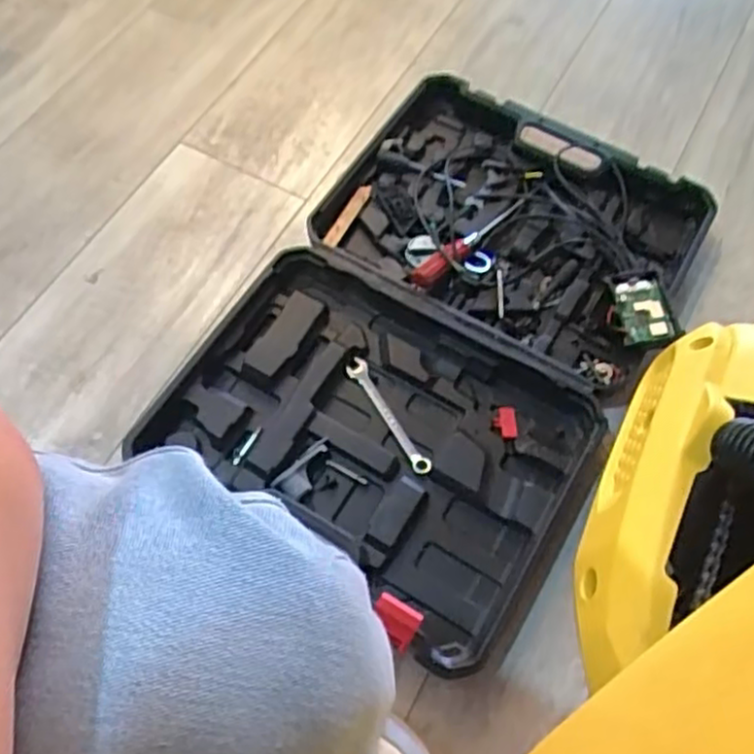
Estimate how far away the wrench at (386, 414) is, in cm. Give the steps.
Edges: (351, 361), (427, 475)
Real span across the line of sight ≈ 15.1 cm
Apparent span = √((427 - 351)² + (475 - 361)²) = 137 px
Focal length ≈ 740 px
Depth = focal length × real span / apparent span = 740 × 15.1 / 137 = 81.6 cm
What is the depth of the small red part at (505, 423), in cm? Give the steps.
Edges: (505, 406), (505, 440)
Real span across the line of sight ≈ 3.7 cm
Apparent span = 440 - 406 = 34 px
Depth = focal length × real span / apparent span = 740 × 3.7 / 34 = 80.5 cm
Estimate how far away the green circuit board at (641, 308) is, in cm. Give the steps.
Edges: (644, 277), (644, 345)
Real span across the line of sight ≈ 7.6 cm
Apparent span = 345 - 277 = 68 px
Depth = focal length × real span / apparent span = 740 × 7.6 / 68 = 82.7 cm
